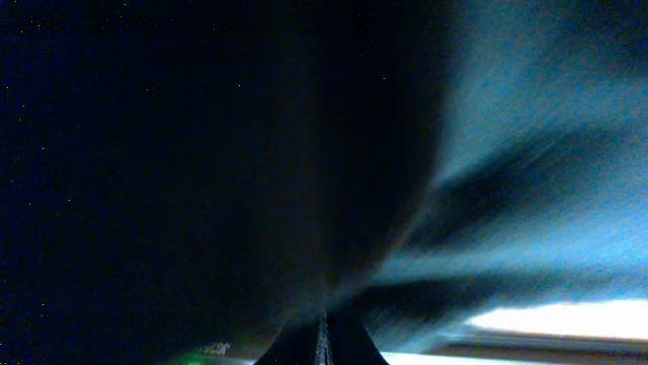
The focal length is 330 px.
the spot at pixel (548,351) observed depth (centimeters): 21.5
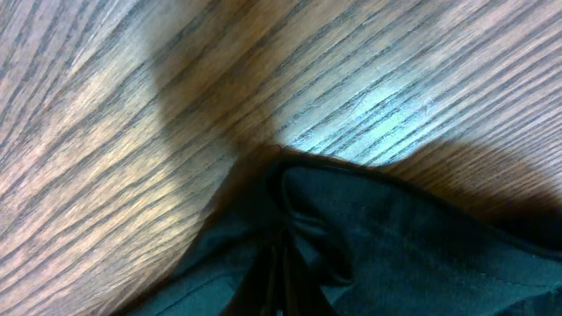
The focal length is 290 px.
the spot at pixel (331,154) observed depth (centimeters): 10.3
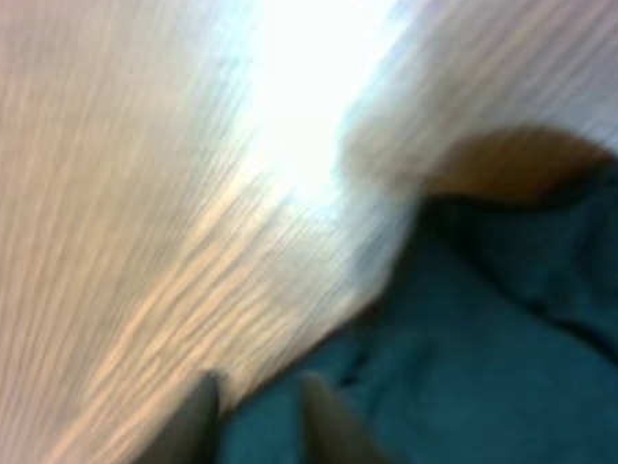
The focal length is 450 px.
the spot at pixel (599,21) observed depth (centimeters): 15.2
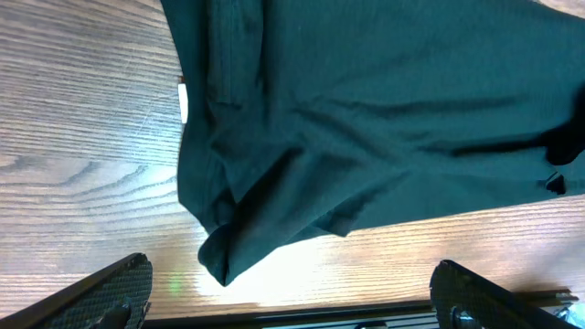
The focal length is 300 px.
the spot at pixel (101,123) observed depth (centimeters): 18.5
